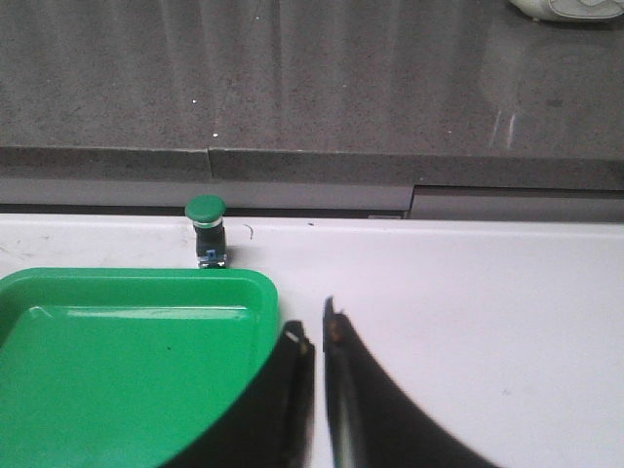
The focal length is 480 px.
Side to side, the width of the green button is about 3.7 centimetres.
